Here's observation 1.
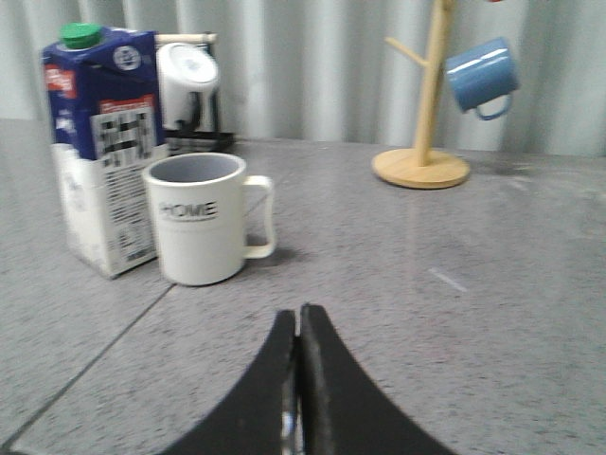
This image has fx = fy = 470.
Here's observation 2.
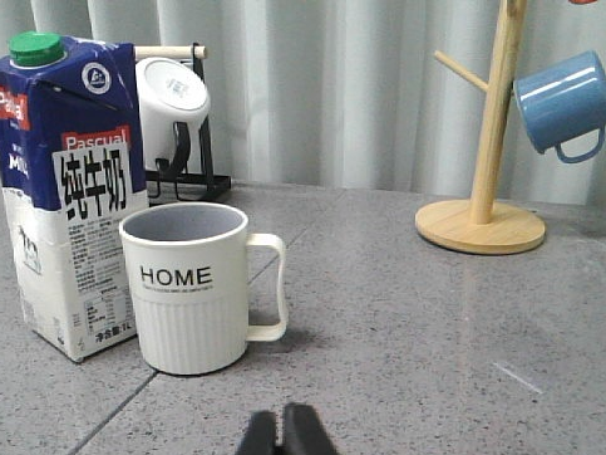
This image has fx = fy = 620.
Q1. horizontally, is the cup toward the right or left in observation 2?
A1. left

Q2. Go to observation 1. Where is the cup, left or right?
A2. left

